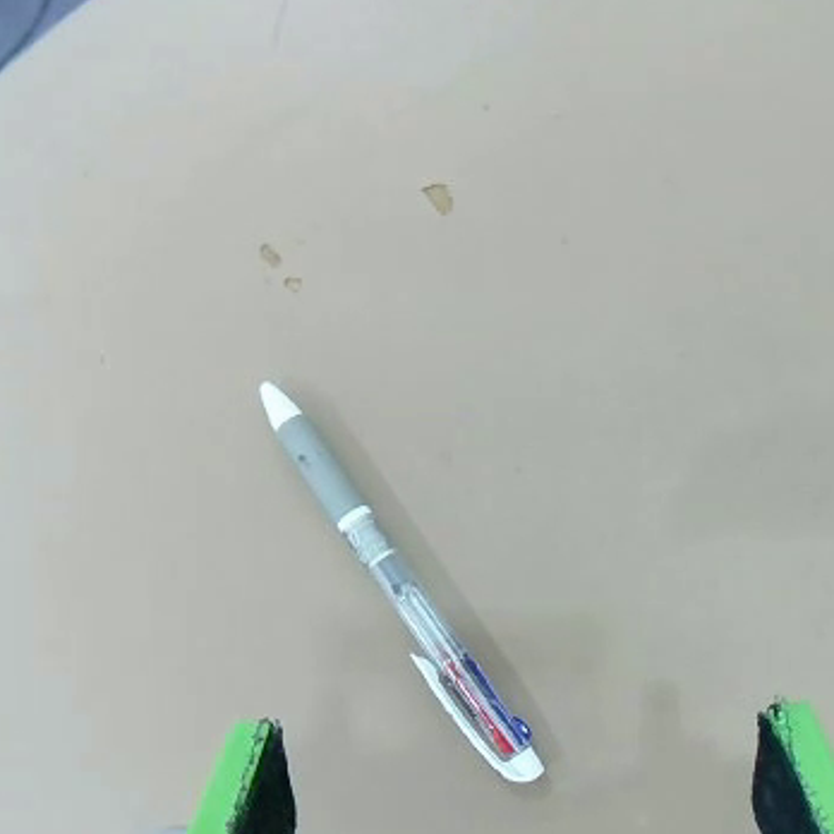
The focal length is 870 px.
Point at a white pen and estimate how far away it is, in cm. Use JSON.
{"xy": [399, 593], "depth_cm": 24.3}
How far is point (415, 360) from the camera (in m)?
0.257
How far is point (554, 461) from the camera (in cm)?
24.8
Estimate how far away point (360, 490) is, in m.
0.255
